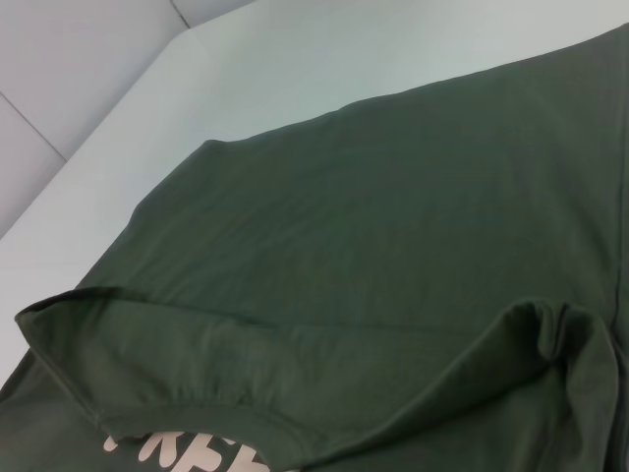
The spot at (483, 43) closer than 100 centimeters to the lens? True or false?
True.
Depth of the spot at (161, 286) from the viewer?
Around 52.0 centimeters.
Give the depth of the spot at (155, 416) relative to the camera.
40.4 centimeters or so.
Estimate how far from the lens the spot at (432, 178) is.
Approximately 43.3 centimeters.
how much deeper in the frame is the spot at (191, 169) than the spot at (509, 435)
Looks like 39.2 centimeters.
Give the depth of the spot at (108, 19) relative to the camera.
Around 99.6 centimeters.
